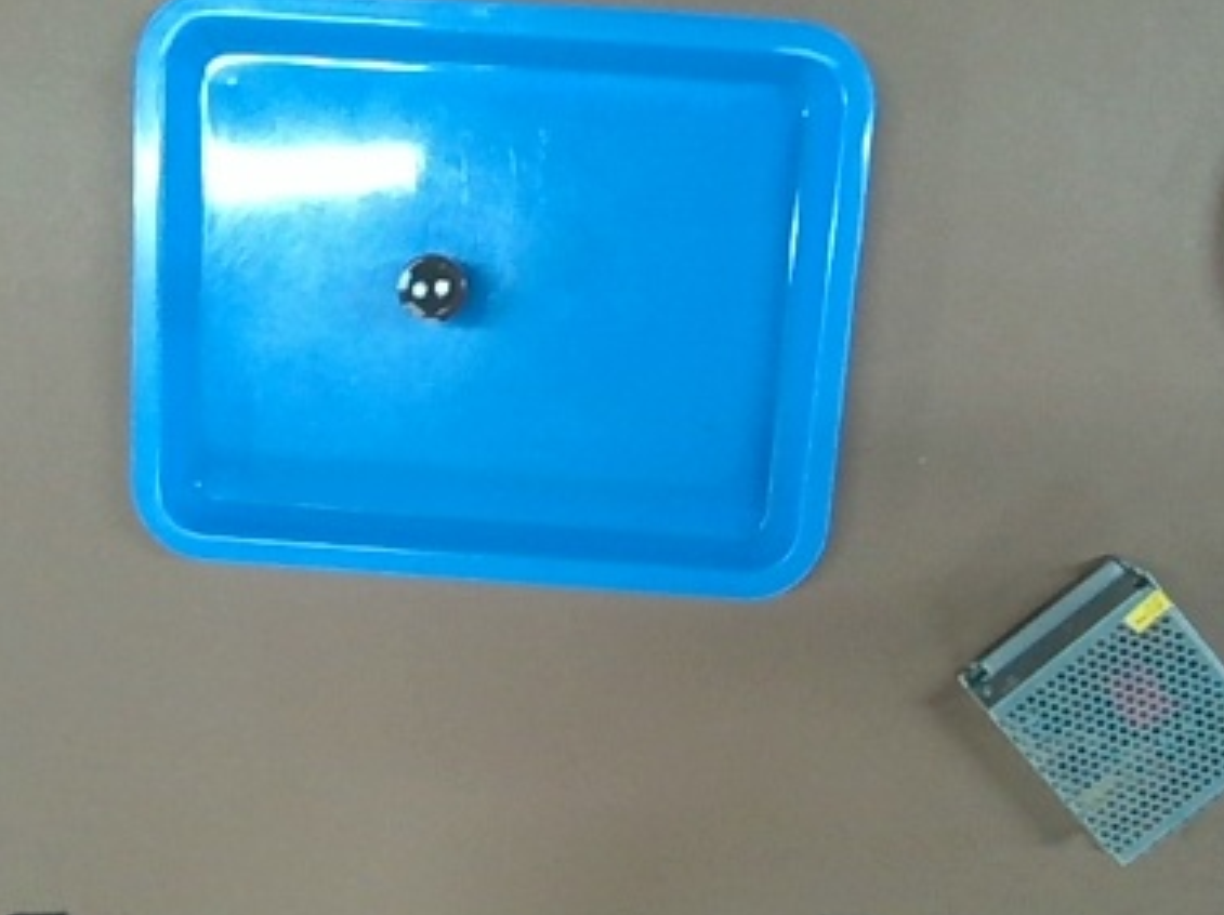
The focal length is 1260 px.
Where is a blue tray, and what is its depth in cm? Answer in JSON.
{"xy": [595, 394], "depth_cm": 61.8}
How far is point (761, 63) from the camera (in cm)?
57.0
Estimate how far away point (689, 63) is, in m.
0.575
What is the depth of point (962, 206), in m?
0.598
